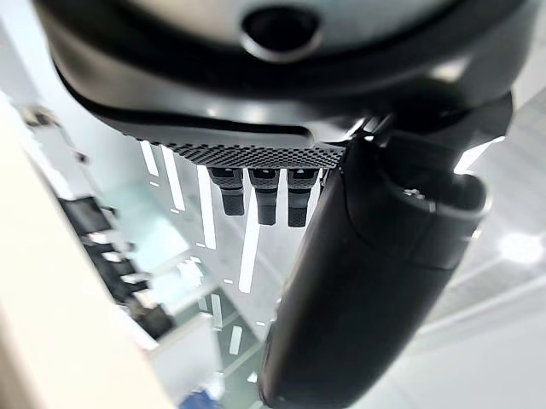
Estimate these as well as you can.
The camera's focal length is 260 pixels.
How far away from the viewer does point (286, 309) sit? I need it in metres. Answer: 0.08 metres
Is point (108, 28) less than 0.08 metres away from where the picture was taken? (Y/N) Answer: Y
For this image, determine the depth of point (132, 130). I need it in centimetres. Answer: 6 centimetres
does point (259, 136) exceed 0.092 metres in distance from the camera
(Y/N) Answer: N
